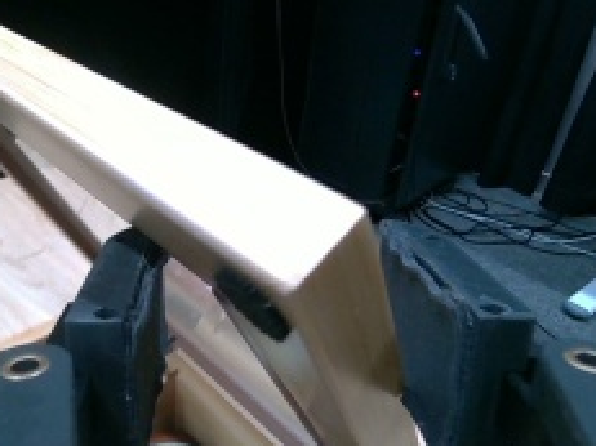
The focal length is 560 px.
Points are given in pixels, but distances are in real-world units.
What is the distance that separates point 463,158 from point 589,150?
38.3 centimetres

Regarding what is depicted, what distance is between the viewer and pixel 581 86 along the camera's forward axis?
6.350 feet

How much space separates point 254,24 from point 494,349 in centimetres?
154.3

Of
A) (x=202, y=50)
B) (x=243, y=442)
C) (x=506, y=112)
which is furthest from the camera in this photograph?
(x=506, y=112)

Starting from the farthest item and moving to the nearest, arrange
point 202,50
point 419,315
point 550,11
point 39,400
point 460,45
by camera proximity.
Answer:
point 550,11, point 460,45, point 202,50, point 419,315, point 39,400

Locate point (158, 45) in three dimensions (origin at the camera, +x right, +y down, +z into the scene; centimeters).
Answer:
(-35.3, -45.0, 138.4)

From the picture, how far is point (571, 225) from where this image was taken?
2.029 metres

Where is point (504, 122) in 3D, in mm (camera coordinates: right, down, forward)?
(717, -355, 2087)

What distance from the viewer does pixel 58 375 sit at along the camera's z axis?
0.200 feet

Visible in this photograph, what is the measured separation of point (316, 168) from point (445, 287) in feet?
5.698

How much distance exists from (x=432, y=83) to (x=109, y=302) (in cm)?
164.7

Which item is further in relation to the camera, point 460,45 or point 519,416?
point 460,45

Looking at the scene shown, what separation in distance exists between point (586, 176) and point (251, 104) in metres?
1.148

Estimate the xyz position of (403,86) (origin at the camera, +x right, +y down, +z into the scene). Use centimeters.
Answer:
(28.2, -37.2, 157.8)

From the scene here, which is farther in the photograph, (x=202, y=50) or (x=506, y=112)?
(x=506, y=112)

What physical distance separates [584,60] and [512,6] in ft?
1.085

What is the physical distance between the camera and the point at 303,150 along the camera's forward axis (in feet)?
5.903

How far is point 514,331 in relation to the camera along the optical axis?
7.4 cm

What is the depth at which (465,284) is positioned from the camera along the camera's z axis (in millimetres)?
81

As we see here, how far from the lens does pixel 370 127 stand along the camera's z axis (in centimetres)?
167.2

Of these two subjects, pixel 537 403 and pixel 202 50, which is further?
pixel 202 50

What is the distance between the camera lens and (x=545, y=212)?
82.18 inches

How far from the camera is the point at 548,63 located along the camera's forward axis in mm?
1935
